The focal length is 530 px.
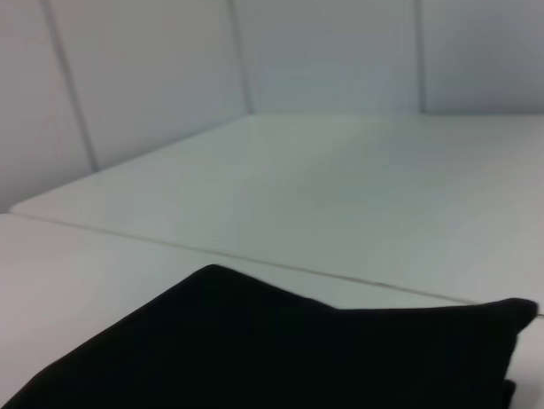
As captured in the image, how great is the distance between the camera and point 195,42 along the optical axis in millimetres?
1075

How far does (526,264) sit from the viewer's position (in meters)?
0.43

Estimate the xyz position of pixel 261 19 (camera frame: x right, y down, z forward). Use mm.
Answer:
(-20, -374, 1099)

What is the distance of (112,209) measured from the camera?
2.365 feet

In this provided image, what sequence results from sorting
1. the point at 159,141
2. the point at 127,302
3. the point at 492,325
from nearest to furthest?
the point at 492,325 < the point at 127,302 < the point at 159,141

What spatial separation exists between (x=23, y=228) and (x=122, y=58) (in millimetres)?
397

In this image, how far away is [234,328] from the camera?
0.39 m

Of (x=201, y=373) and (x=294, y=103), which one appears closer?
(x=201, y=373)

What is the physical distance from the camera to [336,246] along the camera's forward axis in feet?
1.69

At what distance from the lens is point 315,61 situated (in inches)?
41.68

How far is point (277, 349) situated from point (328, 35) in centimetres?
78.9

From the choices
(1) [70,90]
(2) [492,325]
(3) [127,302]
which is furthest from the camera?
(1) [70,90]

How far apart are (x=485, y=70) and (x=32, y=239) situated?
0.72 m

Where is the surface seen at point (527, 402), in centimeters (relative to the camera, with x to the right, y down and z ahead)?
(14.0, 10.8, 29.3)

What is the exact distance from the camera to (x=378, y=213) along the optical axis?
22.72 inches

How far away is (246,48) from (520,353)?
3.106 feet

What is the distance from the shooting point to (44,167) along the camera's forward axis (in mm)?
894

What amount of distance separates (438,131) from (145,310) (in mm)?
593

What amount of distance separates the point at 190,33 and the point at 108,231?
555 mm

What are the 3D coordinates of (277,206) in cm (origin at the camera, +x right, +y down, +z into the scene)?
(0.7, 0.2, 64.4)

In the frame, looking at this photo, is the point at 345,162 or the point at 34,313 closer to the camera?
the point at 34,313

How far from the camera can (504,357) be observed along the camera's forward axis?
31.9 cm

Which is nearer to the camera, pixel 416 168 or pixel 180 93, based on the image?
pixel 416 168
